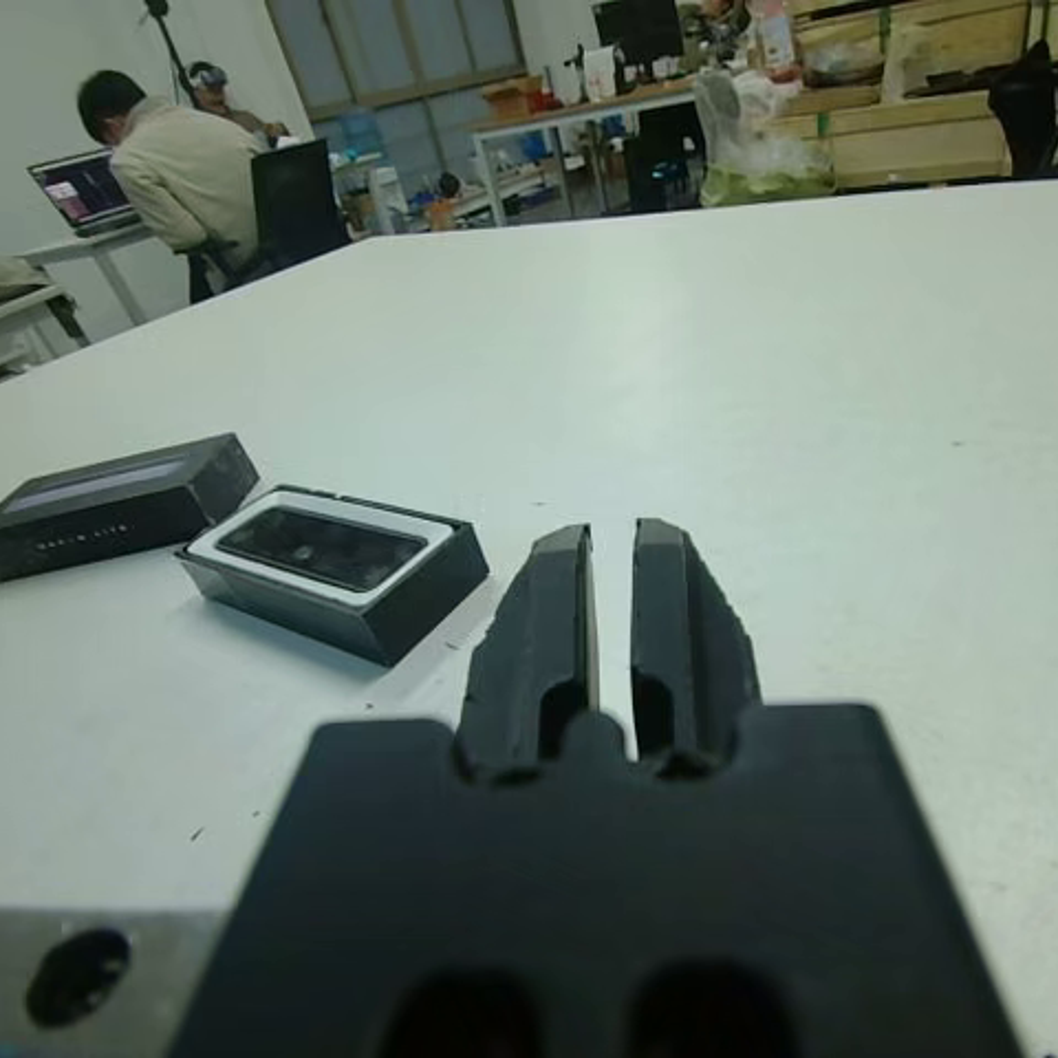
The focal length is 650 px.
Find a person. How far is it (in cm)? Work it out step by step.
Position in the image: (184, 166)
Edges: (128, 202), (245, 130)
Size in the image = √((245 − 128)² + (202 − 130)²) = 137 px
Real size ≈ 40.4 cm
Depth = focal length × real size ÷ size in the image = 650 × 40.4 ÷ 137 = 191.7 cm
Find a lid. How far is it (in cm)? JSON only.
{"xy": [109, 503], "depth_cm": 27.5}
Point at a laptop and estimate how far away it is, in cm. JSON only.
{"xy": [80, 192], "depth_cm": 238.6}
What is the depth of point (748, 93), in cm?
210.6
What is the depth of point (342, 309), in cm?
59.5
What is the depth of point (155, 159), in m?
1.812
